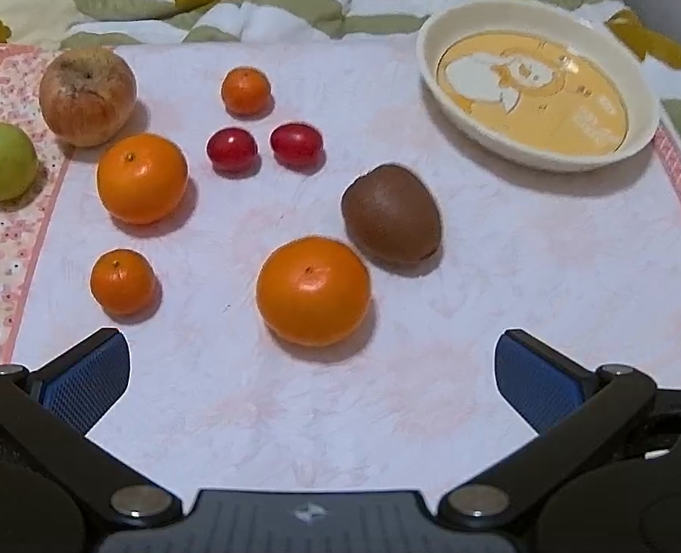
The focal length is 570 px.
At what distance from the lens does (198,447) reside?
0.923 ft

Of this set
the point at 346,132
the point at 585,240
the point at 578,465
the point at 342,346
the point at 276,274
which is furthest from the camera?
the point at 346,132

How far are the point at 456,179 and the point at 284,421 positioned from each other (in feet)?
0.65

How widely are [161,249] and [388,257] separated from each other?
138 millimetres

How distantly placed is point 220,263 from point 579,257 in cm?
22.7

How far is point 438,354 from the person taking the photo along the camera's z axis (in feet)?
1.04

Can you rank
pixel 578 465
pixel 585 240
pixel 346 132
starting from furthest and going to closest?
pixel 346 132, pixel 585 240, pixel 578 465

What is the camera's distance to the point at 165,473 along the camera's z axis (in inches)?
10.72

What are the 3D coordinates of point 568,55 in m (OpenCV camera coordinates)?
(0.207, -0.191, 0.459)

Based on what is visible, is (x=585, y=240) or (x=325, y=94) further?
(x=325, y=94)

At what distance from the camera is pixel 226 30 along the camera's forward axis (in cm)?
68.3

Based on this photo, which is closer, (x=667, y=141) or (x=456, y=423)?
(x=456, y=423)

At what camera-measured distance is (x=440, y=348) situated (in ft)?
1.04

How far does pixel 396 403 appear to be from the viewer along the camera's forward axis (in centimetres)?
30.1

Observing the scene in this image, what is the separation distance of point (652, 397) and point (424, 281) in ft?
0.85

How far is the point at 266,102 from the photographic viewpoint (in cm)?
40.2

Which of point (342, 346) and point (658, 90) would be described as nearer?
point (342, 346)

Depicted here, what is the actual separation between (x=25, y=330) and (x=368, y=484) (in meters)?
0.21

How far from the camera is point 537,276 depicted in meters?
0.35

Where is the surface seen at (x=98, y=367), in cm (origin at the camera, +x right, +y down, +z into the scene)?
(-5.0, 2.0, 11.2)

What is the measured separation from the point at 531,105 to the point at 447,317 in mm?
201

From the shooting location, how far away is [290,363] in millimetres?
310

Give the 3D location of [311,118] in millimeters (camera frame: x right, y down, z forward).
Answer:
(-21, -114, 408)
